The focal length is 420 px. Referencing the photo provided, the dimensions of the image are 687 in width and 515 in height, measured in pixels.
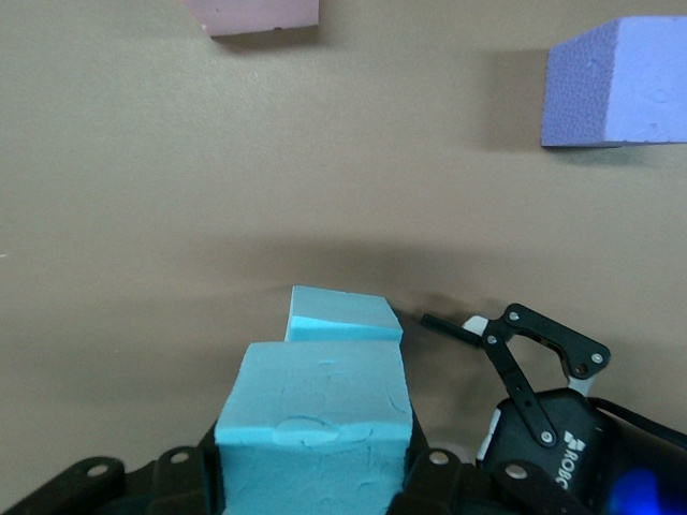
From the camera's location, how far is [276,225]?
263mm

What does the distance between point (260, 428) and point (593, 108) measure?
8.79 inches

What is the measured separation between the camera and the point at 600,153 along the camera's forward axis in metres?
0.273

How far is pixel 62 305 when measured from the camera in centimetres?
26.2

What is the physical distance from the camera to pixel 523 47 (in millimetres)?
252

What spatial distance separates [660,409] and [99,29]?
0.468m

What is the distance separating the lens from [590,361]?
0.258 m

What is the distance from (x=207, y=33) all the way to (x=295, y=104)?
0.200 feet

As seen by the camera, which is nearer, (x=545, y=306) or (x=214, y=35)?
(x=214, y=35)

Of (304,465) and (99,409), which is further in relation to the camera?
(99,409)

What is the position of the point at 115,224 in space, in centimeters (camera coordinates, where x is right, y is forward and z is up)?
(-14.2, 25.3, 2.3)

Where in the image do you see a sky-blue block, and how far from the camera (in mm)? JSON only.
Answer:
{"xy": [316, 425], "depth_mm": 124}

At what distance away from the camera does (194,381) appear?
283mm

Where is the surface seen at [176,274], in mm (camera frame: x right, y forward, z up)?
(-108, 264, -8)

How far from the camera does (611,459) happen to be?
23.1 cm

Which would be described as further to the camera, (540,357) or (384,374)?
(540,357)

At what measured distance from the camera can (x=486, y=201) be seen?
0.273m

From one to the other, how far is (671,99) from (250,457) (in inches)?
9.85
